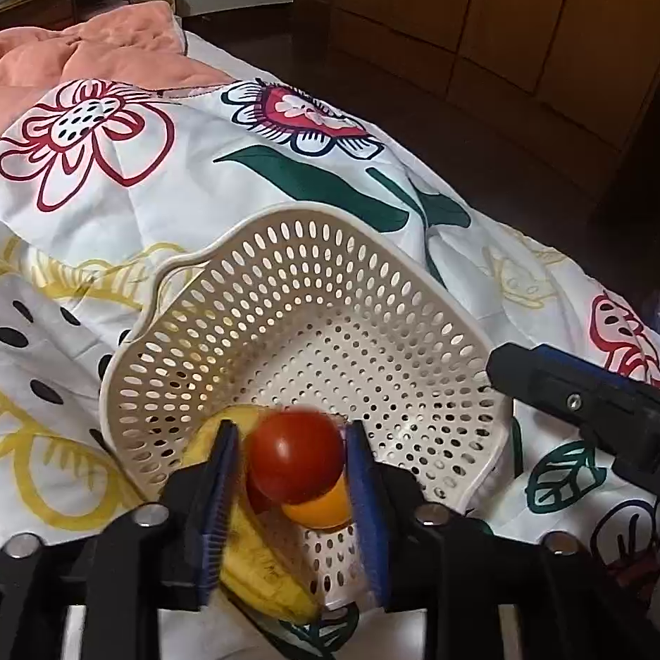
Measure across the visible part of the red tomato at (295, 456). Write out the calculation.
Actual span ≈ 2.7 cm
Endpoints: (290, 408), (300, 504)
Apparent span = √((300 - 290)² + (504 - 408)²) = 97 px
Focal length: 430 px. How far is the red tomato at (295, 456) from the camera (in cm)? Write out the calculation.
Depth = focal length · actual span / apparent span = 430 · 2.7 / 97 = 12.0 cm
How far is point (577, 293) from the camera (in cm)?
33.1
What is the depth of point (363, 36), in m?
1.763
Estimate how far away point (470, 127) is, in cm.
157.3
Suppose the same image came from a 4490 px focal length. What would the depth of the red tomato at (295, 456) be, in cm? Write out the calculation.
Depth = focal length · actual span / apparent span = 4490 · 2.7 / 97 = 125.0 cm
